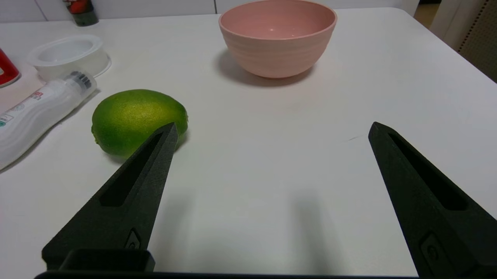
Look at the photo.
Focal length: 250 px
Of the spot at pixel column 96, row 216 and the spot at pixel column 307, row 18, the spot at pixel column 96, row 216 is higher.
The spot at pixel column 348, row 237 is 0.0 centimetres above the work surface.
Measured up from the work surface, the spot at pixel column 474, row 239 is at 12.3 centimetres.
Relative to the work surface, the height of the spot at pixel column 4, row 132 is 3.1 centimetres.
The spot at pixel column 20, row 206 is 0.0 centimetres above the work surface.
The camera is 18.6 centimetres above the work surface.
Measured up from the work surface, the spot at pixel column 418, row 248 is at 10.4 centimetres.
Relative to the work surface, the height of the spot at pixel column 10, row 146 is 2.1 centimetres.
